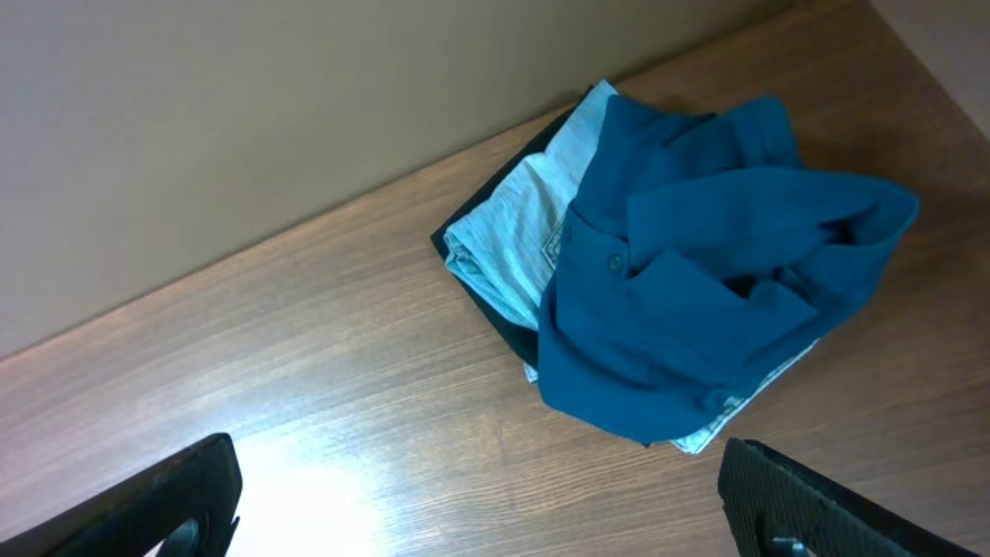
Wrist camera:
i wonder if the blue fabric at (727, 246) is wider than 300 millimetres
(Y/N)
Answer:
N.
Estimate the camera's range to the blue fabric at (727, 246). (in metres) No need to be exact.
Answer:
0.32 metres.
